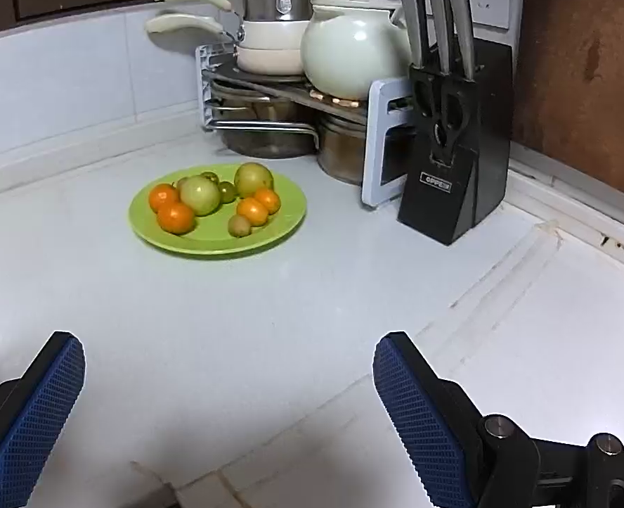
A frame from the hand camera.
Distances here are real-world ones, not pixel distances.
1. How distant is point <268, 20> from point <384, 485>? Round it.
About 62cm.
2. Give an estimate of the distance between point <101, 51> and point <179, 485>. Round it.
About 64cm.
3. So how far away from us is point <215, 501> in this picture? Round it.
About 25cm.
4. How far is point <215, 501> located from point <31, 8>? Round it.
About 73cm.
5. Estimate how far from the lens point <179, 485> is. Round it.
About 25cm.
